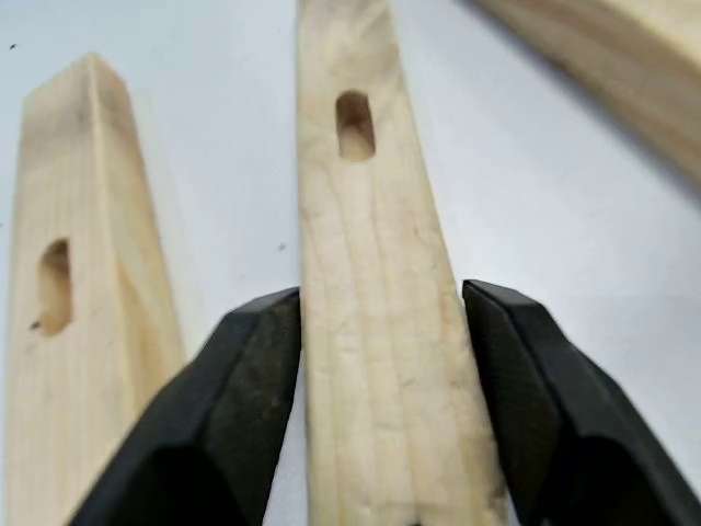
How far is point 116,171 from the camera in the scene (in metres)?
0.121

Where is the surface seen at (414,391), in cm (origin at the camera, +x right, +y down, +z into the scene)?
(1.1, 2.4, 7.2)

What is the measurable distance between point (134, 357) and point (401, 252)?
0.075m

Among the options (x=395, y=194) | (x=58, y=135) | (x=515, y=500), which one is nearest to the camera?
(x=515, y=500)

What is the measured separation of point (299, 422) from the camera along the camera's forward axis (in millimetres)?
87

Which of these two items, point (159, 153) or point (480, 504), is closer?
point (480, 504)

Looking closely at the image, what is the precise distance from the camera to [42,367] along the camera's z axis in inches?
3.50

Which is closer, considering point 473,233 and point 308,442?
point 308,442

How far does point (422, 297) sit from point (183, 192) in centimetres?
10.5

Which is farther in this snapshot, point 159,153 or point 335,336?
point 159,153

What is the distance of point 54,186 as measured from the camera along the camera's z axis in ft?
0.376

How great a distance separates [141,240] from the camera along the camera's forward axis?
0.370 ft

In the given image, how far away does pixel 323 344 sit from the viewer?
0.079m

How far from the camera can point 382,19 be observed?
12.1 centimetres

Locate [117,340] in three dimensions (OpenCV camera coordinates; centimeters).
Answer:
(-6.5, 1.6, 8.7)

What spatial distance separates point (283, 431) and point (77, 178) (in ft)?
0.371

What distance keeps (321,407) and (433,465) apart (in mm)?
26

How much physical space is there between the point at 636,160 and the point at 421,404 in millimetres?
113

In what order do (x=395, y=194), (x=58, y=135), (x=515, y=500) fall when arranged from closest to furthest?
(x=515, y=500), (x=395, y=194), (x=58, y=135)

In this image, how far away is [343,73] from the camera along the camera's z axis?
11.2 cm

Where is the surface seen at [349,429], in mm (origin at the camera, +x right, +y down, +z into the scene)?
(-3, 32, 71)

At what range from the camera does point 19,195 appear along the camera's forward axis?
0.389 ft
